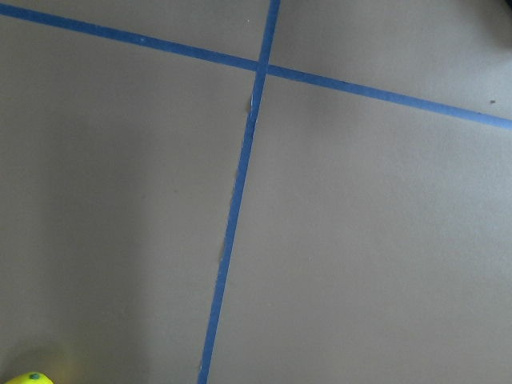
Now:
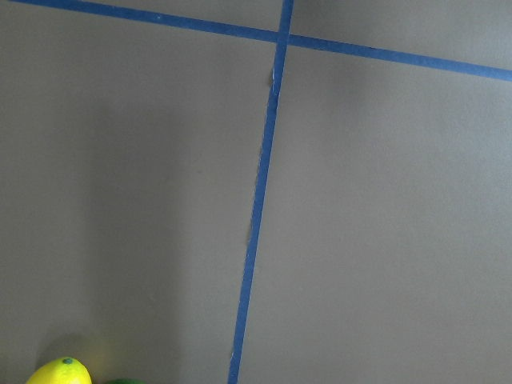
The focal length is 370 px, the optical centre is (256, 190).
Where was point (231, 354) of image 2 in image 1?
[199, 368]
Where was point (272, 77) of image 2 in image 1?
[250, 103]
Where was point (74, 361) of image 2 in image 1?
[41, 376]
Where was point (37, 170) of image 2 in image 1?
[10, 183]
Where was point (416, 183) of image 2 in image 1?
[379, 209]
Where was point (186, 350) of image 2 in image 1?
[155, 363]
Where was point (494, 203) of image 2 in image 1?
[447, 229]
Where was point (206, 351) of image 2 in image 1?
[175, 365]
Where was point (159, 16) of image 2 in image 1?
[142, 38]
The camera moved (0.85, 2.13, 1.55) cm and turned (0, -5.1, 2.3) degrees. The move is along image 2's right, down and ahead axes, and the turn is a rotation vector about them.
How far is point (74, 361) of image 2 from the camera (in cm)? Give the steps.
Same point in image 1: (41, 376)
Lens distortion: small
Without the rotation = (41, 376) rotated by (0, 5.1, -2.3) degrees = (90, 375)
Shift in x = 90 - 74 = 16 px
Pixels from centre = 90 - 256 = -166 px
Depth = (focal length × move right - pixels from centre × move ahead) / shift = (370 × 0.85 - (-166) × 1.55) / 16 = (314.5 - (-257.3)) / 16 = 571.8 / 16 = 35.7 cm
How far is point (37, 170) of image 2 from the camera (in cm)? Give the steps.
Same point in image 1: (10, 183)
Lens distortion: small
Without the rotation = (10, 183) rotated by (0, 5.1, -2.3) degrees = (55, 192)
Shift in y = 192 - 170 = 22 px
Pixels from centre = 192 - 190 = 2 px
Depth = (focal length × move down - pixels from centre × move ahead) / shift = (370 × 2.13 - 2 × 1.55) / 22 = (788.1 - 3.1) / 22 = 785 / 22 = 35.7 cm
